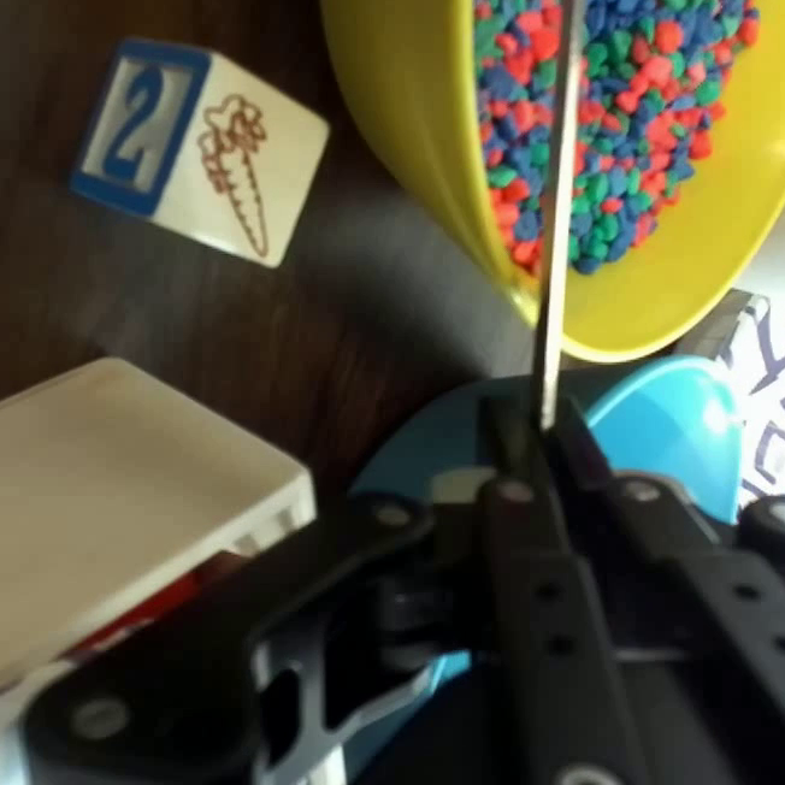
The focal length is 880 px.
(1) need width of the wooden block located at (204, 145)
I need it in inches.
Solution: 1 in.
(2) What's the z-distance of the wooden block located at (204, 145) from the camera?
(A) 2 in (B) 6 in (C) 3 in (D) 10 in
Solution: (B)
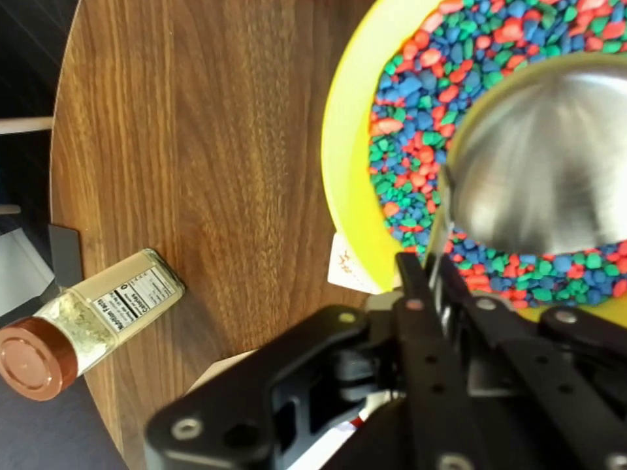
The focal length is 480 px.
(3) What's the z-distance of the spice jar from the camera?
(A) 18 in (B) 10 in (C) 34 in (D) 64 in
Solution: (B)
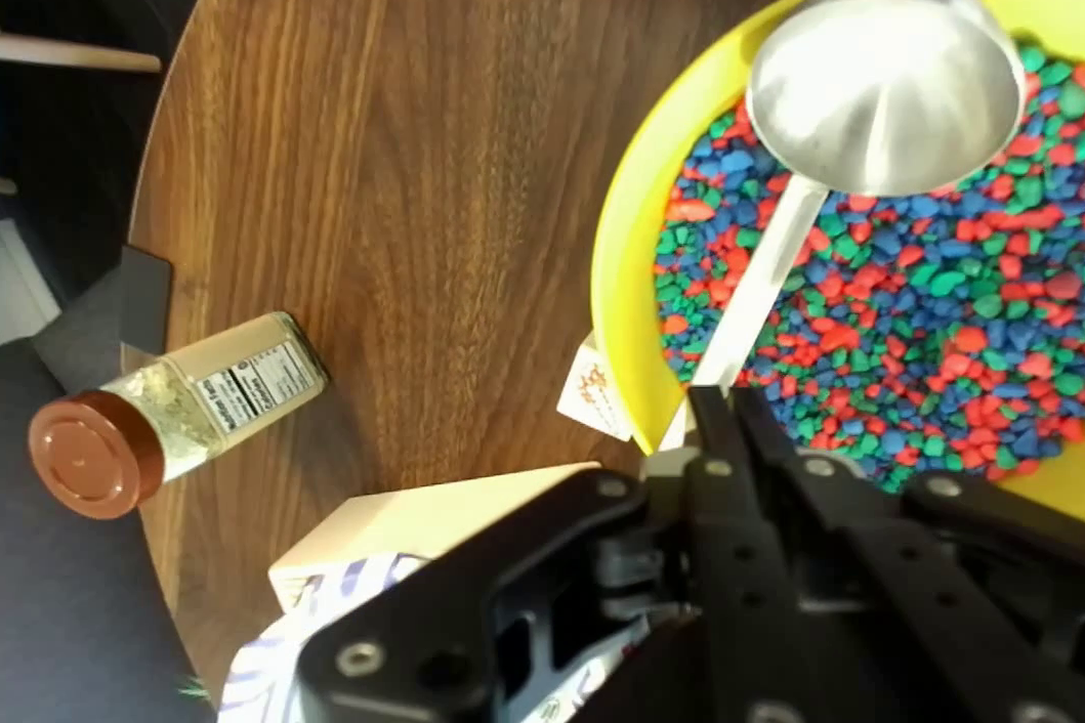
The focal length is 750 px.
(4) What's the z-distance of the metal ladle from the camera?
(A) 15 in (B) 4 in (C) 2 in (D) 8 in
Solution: (D)
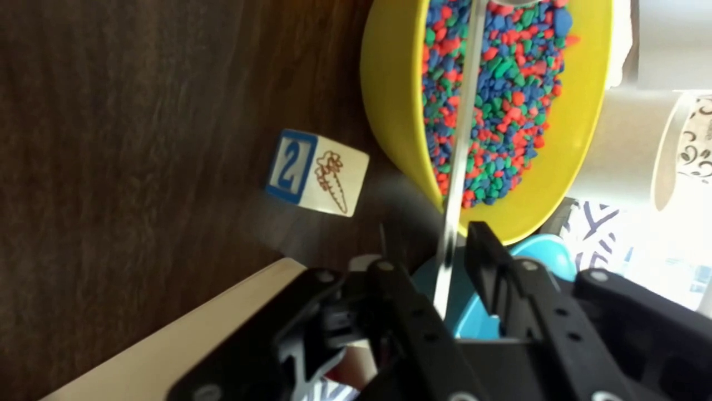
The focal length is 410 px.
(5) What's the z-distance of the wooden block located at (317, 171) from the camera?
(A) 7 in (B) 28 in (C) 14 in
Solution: (A)
